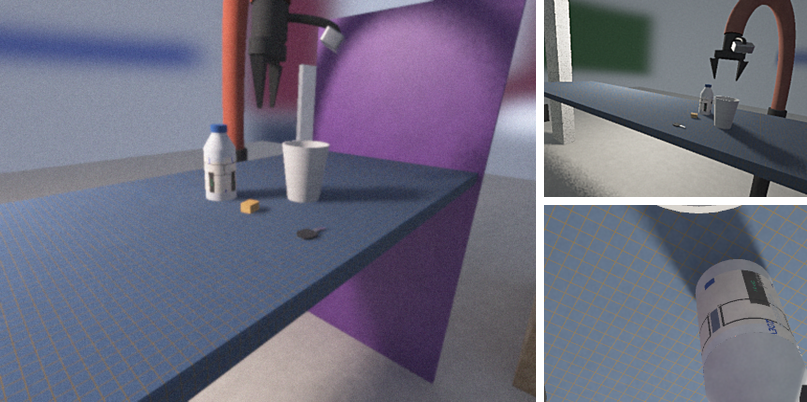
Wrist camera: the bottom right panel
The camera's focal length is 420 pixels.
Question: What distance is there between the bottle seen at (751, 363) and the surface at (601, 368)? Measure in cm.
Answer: about 17.6cm

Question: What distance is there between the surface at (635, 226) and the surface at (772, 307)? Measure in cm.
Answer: about 10.6cm

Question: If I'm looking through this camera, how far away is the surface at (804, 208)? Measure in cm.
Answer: about 27.9cm

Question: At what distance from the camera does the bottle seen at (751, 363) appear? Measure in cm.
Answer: about 22.3cm

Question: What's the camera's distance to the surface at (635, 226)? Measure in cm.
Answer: about 28.4cm

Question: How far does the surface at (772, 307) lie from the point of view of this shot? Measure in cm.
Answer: about 26.2cm

